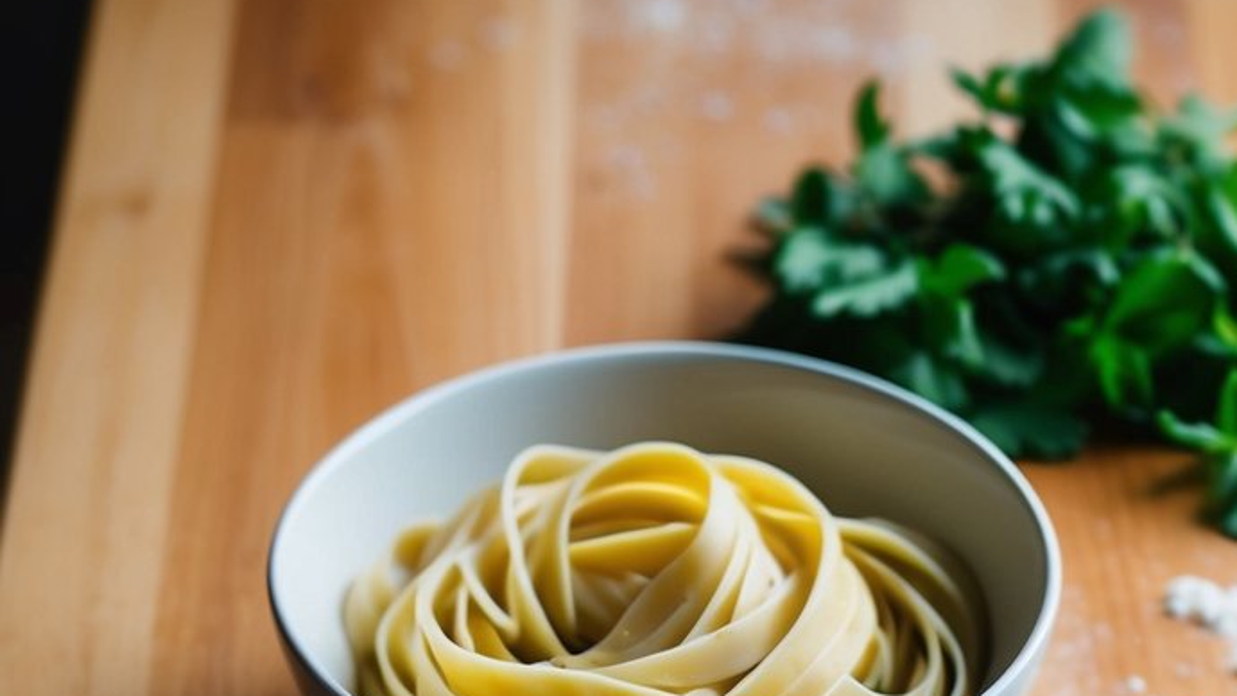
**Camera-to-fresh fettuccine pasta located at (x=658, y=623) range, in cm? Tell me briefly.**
Approximately 78.3 cm.

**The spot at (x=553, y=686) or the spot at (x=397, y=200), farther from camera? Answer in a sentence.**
I'd go with the spot at (x=397, y=200).

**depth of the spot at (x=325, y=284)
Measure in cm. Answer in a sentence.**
Its depth is about 95.8 cm.

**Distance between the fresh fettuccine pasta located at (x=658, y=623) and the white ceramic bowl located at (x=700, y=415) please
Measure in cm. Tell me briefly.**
Close to 8.9 cm.

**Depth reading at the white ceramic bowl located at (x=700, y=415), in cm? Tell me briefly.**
Somewhere near 85.1 cm.

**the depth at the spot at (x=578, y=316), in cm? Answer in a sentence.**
Its depth is about 95.6 cm.

